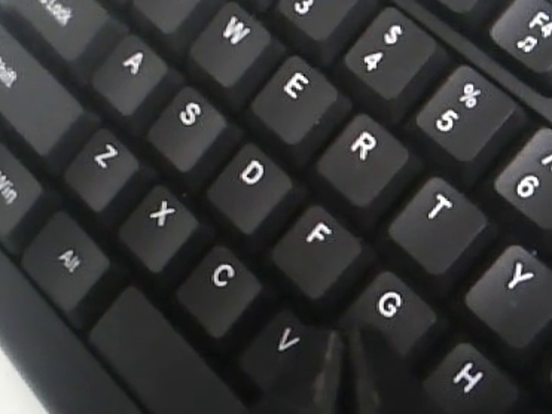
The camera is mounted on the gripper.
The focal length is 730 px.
measured depth of point [326, 395]: 3.6 in
line length point [534, 219] to point [273, 244]: 2.0 in
camera range to point [360, 63]: 5.6 in
